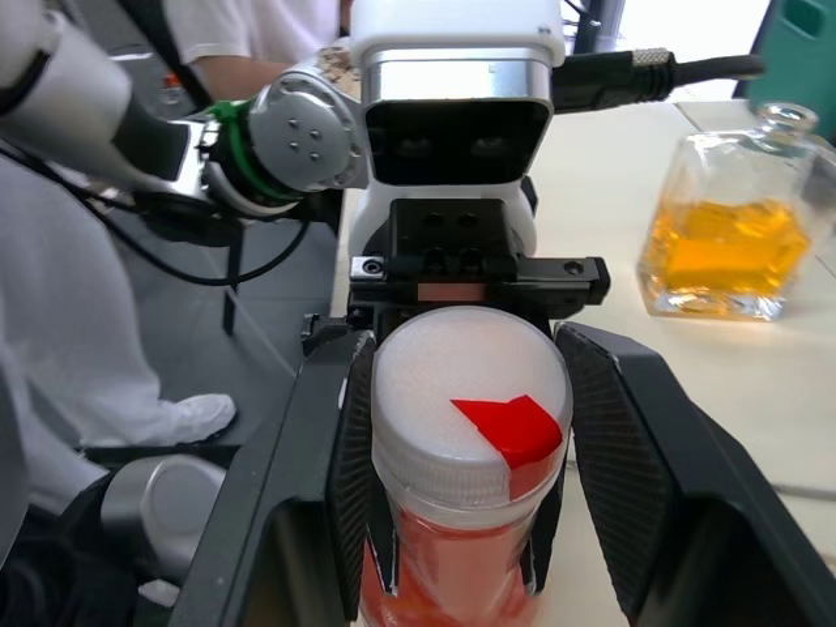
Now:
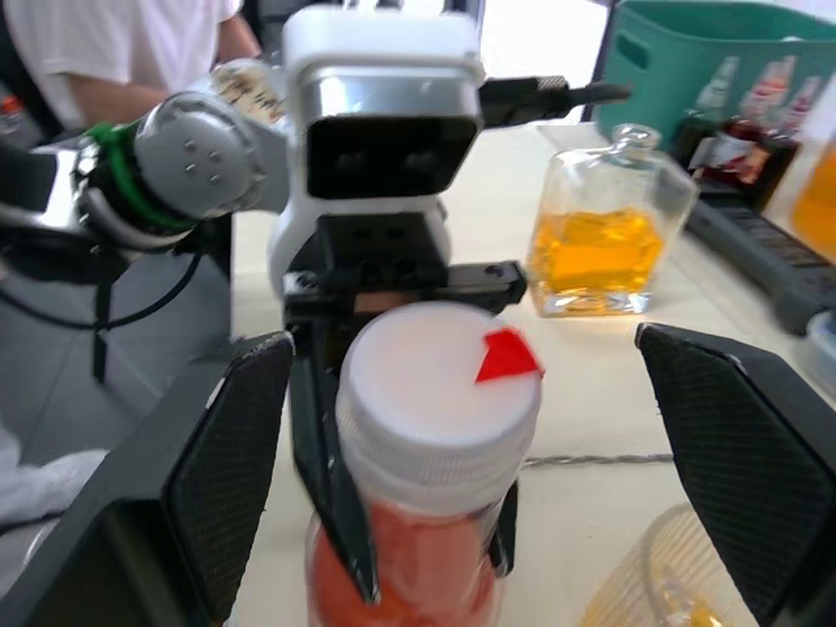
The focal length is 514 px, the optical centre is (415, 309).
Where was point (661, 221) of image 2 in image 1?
[809, 217]
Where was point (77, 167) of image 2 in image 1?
[202, 141]
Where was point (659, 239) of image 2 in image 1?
[803, 238]
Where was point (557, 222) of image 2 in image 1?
[678, 212]
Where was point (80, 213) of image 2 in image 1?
[202, 183]
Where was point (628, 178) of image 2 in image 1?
[772, 166]
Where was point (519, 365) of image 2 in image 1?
moved
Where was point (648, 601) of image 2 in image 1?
out of view
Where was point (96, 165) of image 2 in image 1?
[216, 139]
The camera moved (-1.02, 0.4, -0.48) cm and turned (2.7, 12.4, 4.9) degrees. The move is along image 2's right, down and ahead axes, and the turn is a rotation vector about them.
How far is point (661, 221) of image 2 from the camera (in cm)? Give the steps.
Same point in image 1: (809, 217)
Lens distortion: too large to triangulate
Depth by eye ~ 35.1 cm
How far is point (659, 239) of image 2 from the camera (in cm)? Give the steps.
Same point in image 1: (803, 238)
Lens distortion: too large to triangulate
Depth by eye ~ 35.9 cm
